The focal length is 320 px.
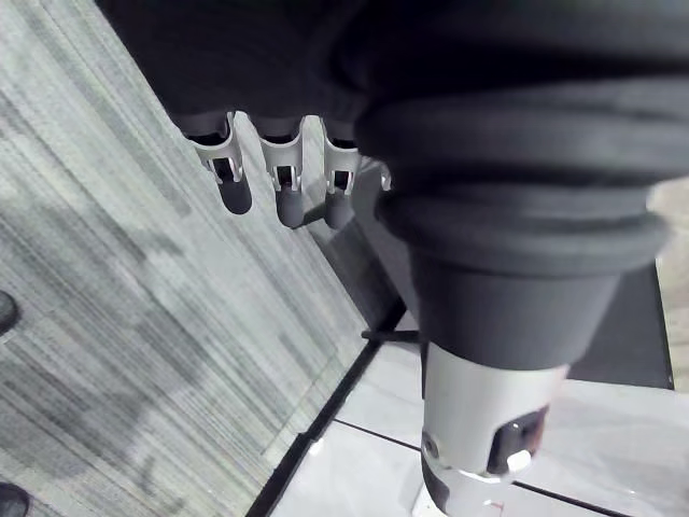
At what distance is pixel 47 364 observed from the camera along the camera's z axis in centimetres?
49.2

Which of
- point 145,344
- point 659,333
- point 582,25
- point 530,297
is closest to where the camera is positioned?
point 582,25

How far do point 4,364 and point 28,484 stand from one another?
18.4 cm

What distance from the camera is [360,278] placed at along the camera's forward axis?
36.78 inches

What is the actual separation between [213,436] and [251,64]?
0.747 metres

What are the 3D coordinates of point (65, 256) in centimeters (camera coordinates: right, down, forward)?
(-45.5, -1.4, 51.2)

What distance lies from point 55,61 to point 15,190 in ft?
0.724

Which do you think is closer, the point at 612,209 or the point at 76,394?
the point at 612,209

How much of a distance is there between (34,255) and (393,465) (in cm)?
70.7

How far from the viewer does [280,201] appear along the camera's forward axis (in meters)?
0.174

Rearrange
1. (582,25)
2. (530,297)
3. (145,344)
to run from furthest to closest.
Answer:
(145,344)
(530,297)
(582,25)

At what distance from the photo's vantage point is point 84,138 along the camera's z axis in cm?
53.7

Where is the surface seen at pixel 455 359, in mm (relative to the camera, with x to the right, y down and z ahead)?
(22, 20, 69)

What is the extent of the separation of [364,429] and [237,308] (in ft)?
1.310

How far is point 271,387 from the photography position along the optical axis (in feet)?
2.430

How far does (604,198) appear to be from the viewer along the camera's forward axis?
49 millimetres

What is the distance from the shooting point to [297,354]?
79.0cm

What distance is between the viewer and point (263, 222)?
0.745 meters

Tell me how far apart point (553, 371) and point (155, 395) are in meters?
0.690

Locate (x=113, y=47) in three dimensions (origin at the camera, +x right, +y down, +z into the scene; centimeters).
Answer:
(-42.2, -38.4, 56.8)

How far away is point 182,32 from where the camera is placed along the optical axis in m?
0.059

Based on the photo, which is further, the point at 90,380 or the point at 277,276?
the point at 277,276
